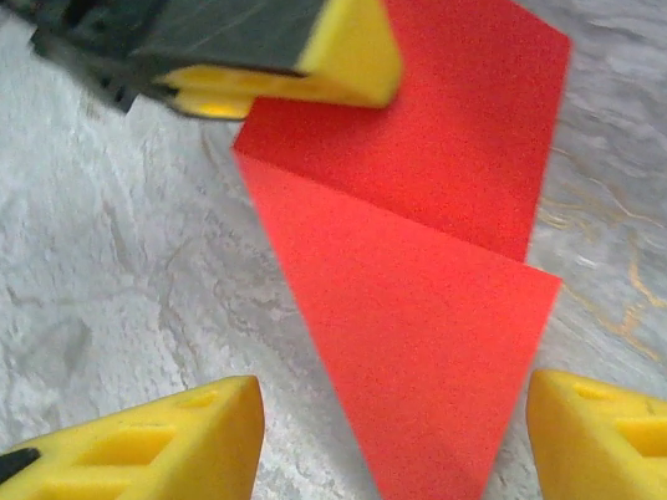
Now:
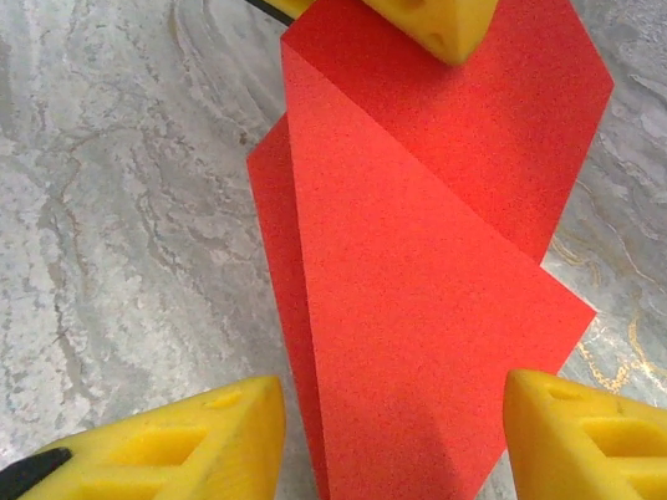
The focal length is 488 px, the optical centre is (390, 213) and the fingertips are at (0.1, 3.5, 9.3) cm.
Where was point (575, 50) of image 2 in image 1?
[516, 30]
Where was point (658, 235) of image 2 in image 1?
[646, 171]
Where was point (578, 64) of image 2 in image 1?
[522, 42]
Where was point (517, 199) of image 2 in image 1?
[488, 196]
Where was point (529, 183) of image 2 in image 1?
[498, 176]
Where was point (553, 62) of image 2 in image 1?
[495, 53]
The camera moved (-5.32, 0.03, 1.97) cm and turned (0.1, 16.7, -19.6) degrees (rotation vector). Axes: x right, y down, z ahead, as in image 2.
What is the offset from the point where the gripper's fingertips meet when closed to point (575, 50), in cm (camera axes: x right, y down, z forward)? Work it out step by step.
Match in image 1: (516, 30)
Lens distortion: small
With the camera's turn undone = (516, 30) rotated by (-0.1, -16.7, 19.6) degrees = (425, 66)
Parallax in x = 425 - 575 = -150 px
Pixels from centre = 425 - 390 = 35 px
Depth = (focal length * move right - pixels from centre * move ahead) / parallax = (488 * (-5.32) - 35 * 1.97) / (-150) = (-2596.16 - 68.95) / (-150) = -2665.11 / (-150) = 17.8 cm
Right of the camera = (x - centre x) * depth / focal length = (575 - 390) * 17.8 / 488 = 6.7 cm
Down from the camera = (y - centre y) * depth / focal length = (50 - 213) * 17.8 / 488 = -5.9 cm
Offset = (right, down, depth) - fingertips = (6.7, -5.9, 17.8) - (0.1, 3.5, 9.3) = (6.6, -9.4, 8.5) cm
Between the fingers? no
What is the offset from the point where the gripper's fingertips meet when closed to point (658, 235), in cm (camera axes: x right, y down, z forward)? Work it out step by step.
Match in image 1: (646, 171)
Lens distortion: small
With the camera's turn undone = (646, 171) rotated by (-0.1, -16.7, 19.6) degrees = (486, 233)
Parallax in x = 486 - 658 = -172 px
Pixels from centre = 486 - 390 = 96 px
Depth = (focal length * move right - pixels from centre * move ahead) / parallax = (488 * (-5.32) - 96 * 1.97) / (-172) = (-2596.16 - 189.12) / (-172) = -2785.28 / (-172) = 16.2 cm
Right of the camera = (x - centre x) * depth / focal length = (658 - 390) * 16.2 / 488 = 8.9 cm
Down from the camera = (y - centre y) * depth / focal length = (235 - 213) * 16.2 / 488 = 0.7 cm
Offset = (right, down, depth) - fingertips = (8.9, 0.7, 16.2) - (0.1, 3.5, 9.3) = (8.8, -2.8, 6.9) cm
Between the fingers? no
